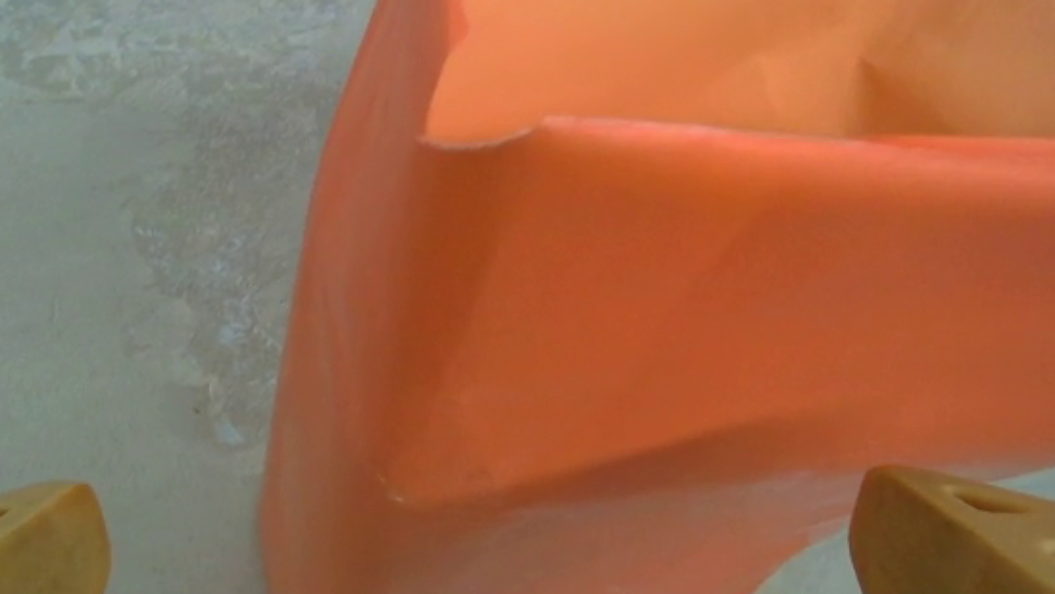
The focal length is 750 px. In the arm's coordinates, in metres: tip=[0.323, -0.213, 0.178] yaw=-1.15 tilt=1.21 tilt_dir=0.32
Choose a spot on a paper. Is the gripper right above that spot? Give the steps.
Paper: at (685, 316)
Going straight down, the gripper lands at: (444, 546)
Offset right in the image: about 0.018 m
Offset up in the image: about 0.014 m
Image right, in the arm's axes = (cos(yaw), sin(yaw)) = (cos(-1.15), sin(-1.15)) = (0.408, -0.913)
Image up, in the arm's axes = (-sin(yaw), cos(yaw)) = (0.913, 0.408)
Move = offset right * image right + offset up * image up = 0.018 * (0.408, -0.913) + 0.014 * (0.913, 0.408) = (0.020, -0.011) m
Goal = tip + move = (0.323, -0.213) + (0.020, -0.011) = (0.343, -0.224) m
Length of the move = sqrt(0.020^2 + (-0.011)^2) = 0.023 m
Lined up (within 0.02 m)? 0.023 >= 0.02, so no
